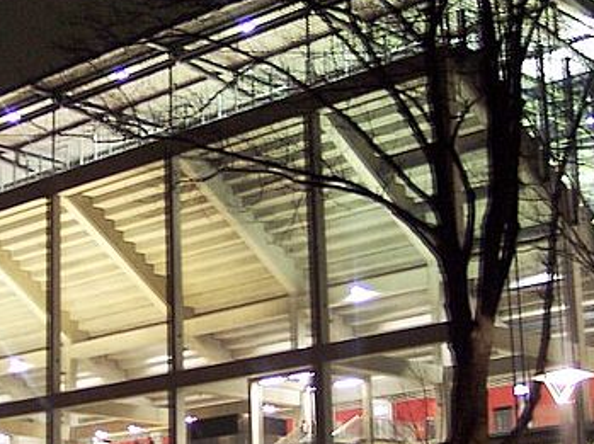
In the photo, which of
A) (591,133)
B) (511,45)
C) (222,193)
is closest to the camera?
(511,45)

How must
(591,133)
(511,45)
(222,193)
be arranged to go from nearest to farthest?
(511,45) → (591,133) → (222,193)

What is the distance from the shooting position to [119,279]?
50241 mm

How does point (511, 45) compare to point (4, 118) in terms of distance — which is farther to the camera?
point (4, 118)

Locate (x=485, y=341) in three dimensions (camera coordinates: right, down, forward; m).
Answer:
(3.02, 1.92, 24.88)

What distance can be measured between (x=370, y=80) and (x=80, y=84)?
10.6 metres

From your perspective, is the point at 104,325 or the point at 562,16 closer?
the point at 562,16

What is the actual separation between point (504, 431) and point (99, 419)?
13984 mm

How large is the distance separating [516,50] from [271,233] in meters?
22.6

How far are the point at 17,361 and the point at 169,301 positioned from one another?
43.8 ft

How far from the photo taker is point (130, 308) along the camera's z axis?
51.5m

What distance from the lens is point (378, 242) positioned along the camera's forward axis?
1810 inches

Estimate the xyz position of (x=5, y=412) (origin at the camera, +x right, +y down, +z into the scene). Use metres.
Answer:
(-9.63, 6.32, 49.94)

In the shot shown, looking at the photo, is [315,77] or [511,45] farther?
[315,77]

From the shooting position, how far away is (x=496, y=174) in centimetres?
2500

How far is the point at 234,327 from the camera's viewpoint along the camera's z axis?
51.0m

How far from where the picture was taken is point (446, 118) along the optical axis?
25877 millimetres

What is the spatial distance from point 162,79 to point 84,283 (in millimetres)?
8133

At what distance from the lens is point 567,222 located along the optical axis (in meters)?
36.8

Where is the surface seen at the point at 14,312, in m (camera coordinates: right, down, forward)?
(-10.34, 3.30, 55.36)

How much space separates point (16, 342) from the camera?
2238 inches

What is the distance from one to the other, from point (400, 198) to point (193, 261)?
810 centimetres

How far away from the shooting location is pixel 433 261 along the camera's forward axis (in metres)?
45.8
